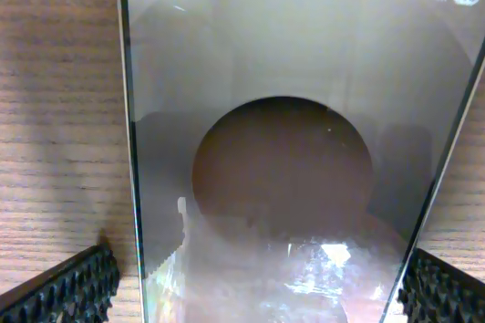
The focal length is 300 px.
In its own frame, the gripper should go toward the flat brownish-silver phone seen at (x=279, y=131) by 0.2 in to the right and 1.8 in up.
